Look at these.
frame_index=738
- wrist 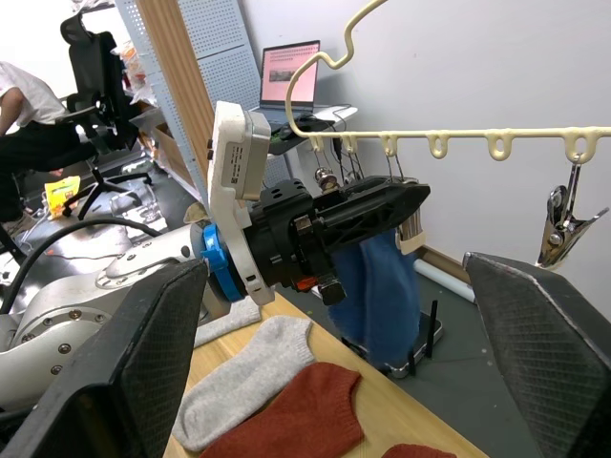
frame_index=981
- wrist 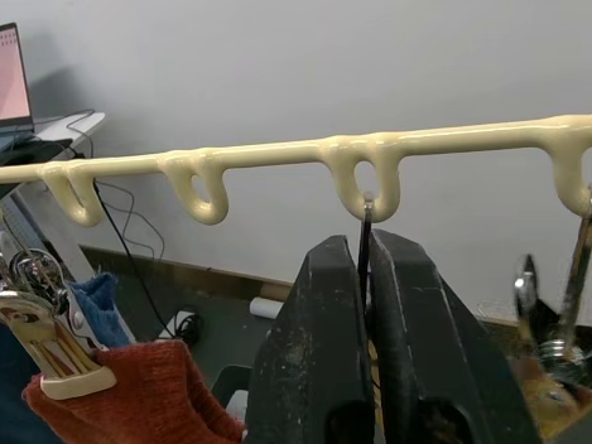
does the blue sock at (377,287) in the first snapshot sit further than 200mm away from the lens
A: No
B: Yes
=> B: Yes
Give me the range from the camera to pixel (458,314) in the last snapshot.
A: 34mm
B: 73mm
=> B: 73mm
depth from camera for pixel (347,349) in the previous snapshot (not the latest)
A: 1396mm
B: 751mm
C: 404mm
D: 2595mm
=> C: 404mm
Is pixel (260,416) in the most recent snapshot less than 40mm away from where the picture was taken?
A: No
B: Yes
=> A: No
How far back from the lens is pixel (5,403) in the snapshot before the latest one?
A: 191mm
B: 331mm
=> A: 191mm
